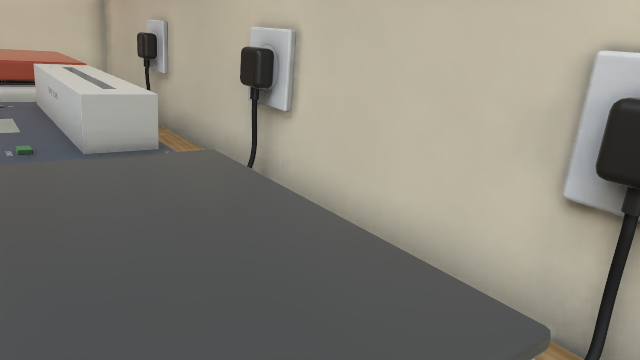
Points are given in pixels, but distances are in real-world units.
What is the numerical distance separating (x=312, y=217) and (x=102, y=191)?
13.3 centimetres

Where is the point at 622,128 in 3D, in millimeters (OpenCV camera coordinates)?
(143, -24, 224)

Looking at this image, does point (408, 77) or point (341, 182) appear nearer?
point (408, 77)

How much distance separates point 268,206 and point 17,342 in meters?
0.161

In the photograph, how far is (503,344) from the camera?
17.6 cm

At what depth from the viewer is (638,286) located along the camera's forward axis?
0.256 meters

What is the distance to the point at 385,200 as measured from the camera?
405mm

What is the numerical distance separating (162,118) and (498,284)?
669 mm

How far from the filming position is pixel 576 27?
0.876 ft

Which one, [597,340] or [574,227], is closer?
[597,340]

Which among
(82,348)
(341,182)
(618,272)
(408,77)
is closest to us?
(82,348)

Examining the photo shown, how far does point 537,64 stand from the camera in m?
0.287

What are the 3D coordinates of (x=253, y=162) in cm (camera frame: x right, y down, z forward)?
(-7.5, -2.0, 53.7)

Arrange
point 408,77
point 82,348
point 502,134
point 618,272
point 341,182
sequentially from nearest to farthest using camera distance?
1. point 82,348
2. point 618,272
3. point 502,134
4. point 408,77
5. point 341,182

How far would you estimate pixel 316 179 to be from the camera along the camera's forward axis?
0.482 m

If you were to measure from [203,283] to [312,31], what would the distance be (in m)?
0.325

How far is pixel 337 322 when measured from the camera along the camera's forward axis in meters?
0.181

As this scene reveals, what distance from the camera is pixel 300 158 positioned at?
501 mm

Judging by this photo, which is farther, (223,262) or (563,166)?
(563,166)

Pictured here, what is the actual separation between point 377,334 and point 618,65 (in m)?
0.189

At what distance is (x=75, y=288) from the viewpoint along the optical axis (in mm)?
188

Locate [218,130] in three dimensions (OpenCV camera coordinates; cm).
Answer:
(-14.0, -6.8, 65.4)

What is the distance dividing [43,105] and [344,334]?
1.956 feet
